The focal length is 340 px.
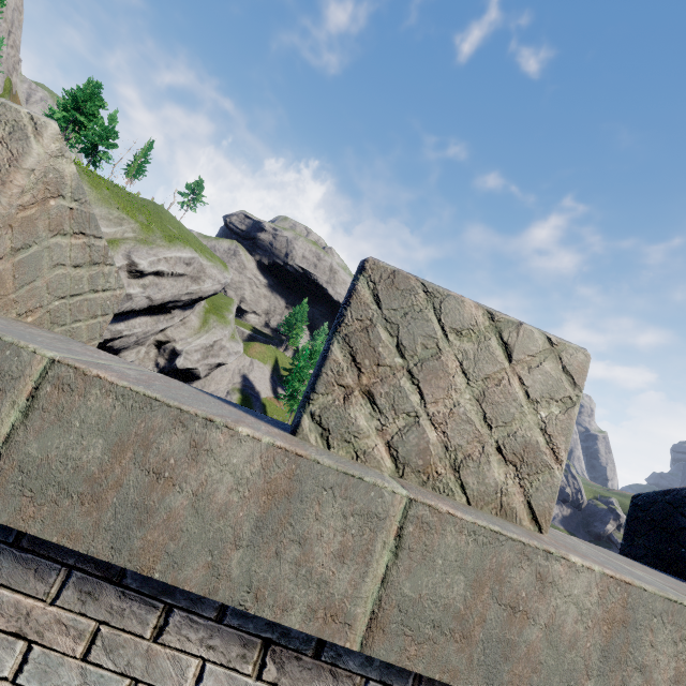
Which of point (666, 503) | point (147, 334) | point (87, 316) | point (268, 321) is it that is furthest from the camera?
point (268, 321)

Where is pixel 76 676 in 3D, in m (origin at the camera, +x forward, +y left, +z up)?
(1.14, 0.88, -1.11)

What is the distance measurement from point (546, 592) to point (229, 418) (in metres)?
1.35

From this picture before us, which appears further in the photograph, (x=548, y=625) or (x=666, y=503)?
(x=666, y=503)

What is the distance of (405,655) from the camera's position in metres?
1.17

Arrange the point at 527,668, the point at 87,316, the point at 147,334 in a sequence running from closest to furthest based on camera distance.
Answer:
the point at 527,668
the point at 87,316
the point at 147,334

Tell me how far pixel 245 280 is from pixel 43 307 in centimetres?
7499

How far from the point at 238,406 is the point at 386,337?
3.09ft

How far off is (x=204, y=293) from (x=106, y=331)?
1100cm

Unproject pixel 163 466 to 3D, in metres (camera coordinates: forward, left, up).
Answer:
(1.17, 0.61, -0.42)

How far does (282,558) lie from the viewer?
117 cm

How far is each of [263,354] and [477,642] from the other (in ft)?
208

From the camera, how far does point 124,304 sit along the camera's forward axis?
31375 mm

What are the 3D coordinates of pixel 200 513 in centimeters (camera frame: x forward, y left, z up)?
(116, 48, -58)

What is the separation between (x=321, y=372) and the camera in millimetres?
1657

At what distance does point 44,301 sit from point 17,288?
21 centimetres

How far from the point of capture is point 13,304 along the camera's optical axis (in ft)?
6.04

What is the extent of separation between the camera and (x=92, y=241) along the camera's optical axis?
220 centimetres

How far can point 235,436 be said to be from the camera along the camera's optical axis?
1211mm

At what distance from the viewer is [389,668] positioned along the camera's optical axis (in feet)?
4.06

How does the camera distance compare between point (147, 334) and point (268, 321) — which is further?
point (268, 321)

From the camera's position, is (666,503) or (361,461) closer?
(361,461)

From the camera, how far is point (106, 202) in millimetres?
32344
